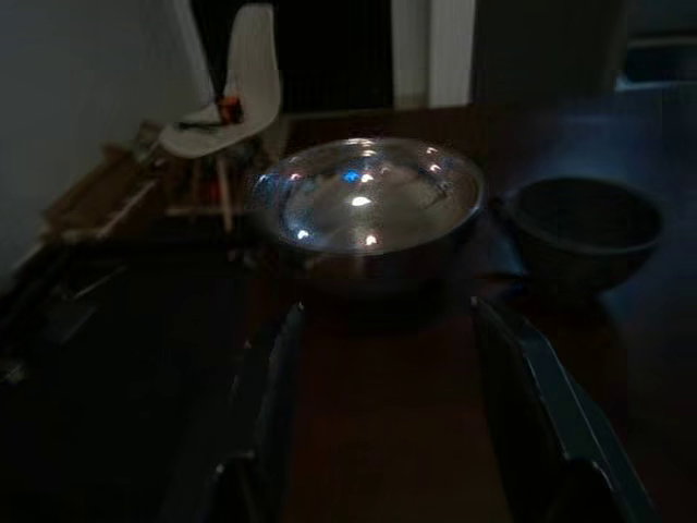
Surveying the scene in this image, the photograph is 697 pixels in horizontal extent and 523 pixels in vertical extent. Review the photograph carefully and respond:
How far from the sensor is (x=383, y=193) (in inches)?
15.03

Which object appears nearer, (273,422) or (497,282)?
(273,422)

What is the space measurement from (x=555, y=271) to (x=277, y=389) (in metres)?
0.258

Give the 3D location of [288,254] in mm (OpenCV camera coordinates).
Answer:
(-42, -3, 295)

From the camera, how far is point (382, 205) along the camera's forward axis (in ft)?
1.237

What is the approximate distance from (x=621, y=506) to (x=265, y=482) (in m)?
0.052

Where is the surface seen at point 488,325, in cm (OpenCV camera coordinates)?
(3.0, 1.4, 9.6)

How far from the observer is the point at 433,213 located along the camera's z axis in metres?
0.357

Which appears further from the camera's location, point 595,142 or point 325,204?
point 595,142

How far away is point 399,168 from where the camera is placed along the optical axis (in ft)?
1.269

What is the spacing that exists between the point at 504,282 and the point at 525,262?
0.102 ft

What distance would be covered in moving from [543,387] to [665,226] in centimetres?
26.9

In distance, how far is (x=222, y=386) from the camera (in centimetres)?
7.9

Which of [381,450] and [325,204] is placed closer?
[381,450]

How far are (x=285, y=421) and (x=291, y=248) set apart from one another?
0.693ft

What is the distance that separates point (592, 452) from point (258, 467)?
0.049 metres

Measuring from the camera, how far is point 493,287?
0.334 metres

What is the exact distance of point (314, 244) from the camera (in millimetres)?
347

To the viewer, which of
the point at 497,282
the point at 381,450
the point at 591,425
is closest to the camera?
the point at 591,425

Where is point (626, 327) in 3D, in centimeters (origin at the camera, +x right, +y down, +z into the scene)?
(18.1, 4.5, 29.2)

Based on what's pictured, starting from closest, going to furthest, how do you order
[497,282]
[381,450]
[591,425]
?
[591,425]
[381,450]
[497,282]

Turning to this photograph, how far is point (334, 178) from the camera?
1.268 feet

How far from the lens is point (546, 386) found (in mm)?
75
